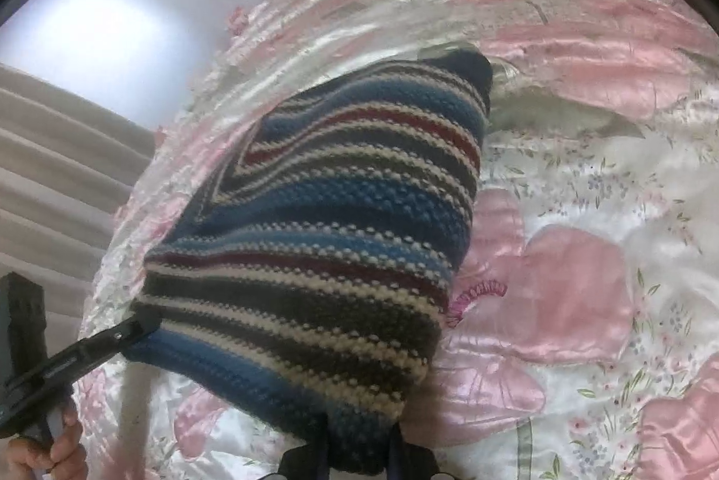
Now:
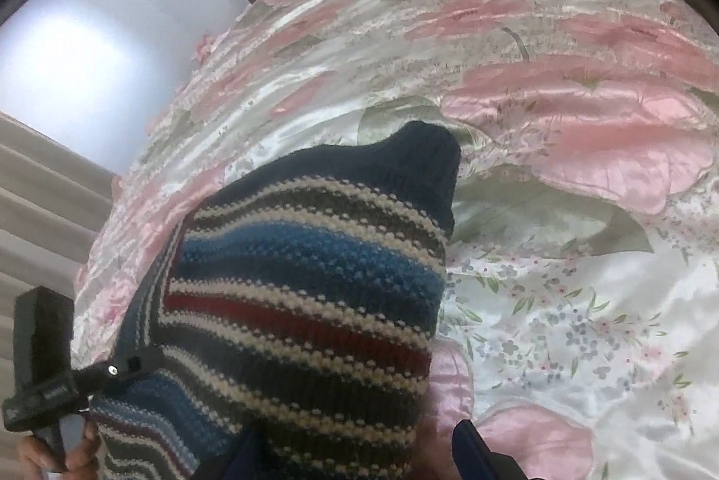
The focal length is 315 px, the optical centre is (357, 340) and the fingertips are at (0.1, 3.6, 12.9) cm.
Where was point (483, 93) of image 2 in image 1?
[512, 41]
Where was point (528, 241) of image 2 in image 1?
[551, 129]
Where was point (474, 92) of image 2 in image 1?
[505, 40]
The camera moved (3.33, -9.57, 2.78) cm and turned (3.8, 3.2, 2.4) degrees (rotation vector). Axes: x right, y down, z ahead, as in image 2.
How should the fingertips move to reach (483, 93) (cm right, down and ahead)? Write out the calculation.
In image 1: (512, 41)
Lens distortion: too large to triangulate
Depth by eye ≈ 16.2 cm
Right of the camera ≈ 9.1 cm
Down from the camera ≈ -17.9 cm
From the fingertips = (right, down, depth) − fingertips = (9.1, -17.9, 16.2) − (0.1, 3.6, 12.9) = (9.0, -21.5, 3.3) cm
Would closing now pinch that exact spot? no
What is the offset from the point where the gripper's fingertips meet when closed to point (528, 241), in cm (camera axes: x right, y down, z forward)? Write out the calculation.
In image 1: (551, 129)
Lens distortion: too large to triangulate
Depth by eye ≈ 14.9 cm
Right of the camera ≈ 9.4 cm
Down from the camera ≈ -5.5 cm
From the fingertips = (right, down, depth) − fingertips = (9.4, -5.5, 14.9) − (0.1, 3.6, 12.9) = (9.3, -9.1, 2.0) cm
Would closing now pinch that exact spot? no
